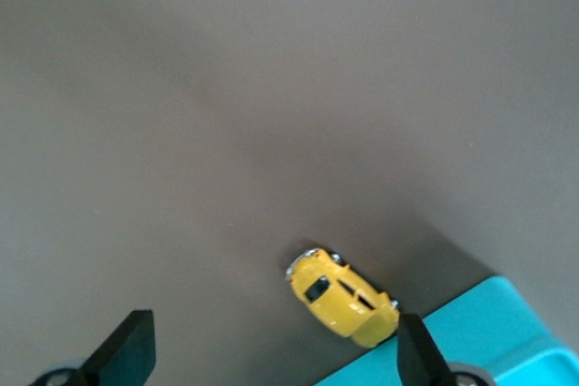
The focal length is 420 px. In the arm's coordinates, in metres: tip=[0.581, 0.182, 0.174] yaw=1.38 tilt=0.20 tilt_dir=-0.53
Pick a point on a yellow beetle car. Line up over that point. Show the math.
Yellow beetle car: pixel (360, 313)
Where the gripper would land: (305, 180)
Error right in the image ≈ 0.044 m
Error up in the image ≈ -0.101 m
Image right, in the arm's axes = (cos(yaw), sin(yaw)) = (cos(1.38), sin(1.38)) = (0.190, 0.982)
Image up, in the arm's axes = (-sin(yaw), cos(yaw)) = (-0.982, 0.190)
Move = error right × image right + error up × image up = 0.044 × (0.190, 0.982) + (-0.101) × (-0.982, 0.190) = (0.108, 0.024) m
New position = tip + move = (0.581, 0.182) + (0.108, 0.024) = (0.689, 0.206) m
Distance to move = √(0.108² + 0.024²) = 0.111 m
Lined up before moving (within 0.02 m)? 0.111 ≥ 0.02, so no
